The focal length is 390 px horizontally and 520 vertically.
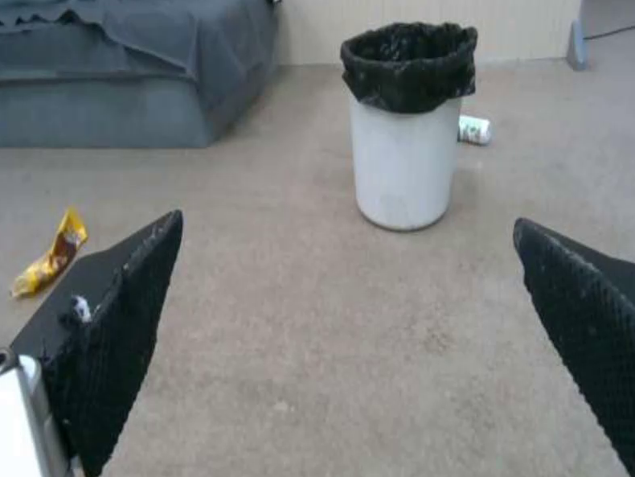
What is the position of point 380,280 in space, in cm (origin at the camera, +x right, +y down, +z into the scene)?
(10.9, 5.5, 69.8)

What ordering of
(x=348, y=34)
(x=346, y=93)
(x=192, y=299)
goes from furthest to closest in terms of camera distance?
(x=348, y=34) → (x=346, y=93) → (x=192, y=299)

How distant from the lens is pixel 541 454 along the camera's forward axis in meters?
0.462

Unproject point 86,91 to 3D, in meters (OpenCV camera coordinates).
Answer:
(-0.700, -0.334, 1.162)

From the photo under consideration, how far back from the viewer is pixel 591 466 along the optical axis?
44.8 centimetres

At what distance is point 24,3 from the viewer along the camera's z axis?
1.455 m

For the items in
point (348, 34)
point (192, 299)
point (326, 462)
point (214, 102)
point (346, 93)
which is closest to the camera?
point (326, 462)

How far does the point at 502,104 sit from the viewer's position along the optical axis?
1.285m

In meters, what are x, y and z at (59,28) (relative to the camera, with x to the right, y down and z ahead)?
(-0.734, -0.447, 1.083)

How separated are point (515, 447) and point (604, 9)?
2.517m

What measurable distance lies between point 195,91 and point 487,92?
3.176ft

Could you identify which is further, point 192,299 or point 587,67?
point 587,67

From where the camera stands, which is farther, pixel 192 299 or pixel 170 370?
pixel 192 299

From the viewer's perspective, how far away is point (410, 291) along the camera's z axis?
0.673 m

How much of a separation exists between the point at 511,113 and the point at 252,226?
852 millimetres

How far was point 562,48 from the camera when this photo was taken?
1590mm

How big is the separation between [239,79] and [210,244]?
0.470 meters

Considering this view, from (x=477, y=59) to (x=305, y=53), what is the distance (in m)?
0.723

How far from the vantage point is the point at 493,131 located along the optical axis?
112.8 centimetres

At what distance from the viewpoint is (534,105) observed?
1.254 metres

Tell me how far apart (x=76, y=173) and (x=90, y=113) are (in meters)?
0.173

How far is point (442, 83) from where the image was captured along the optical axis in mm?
671
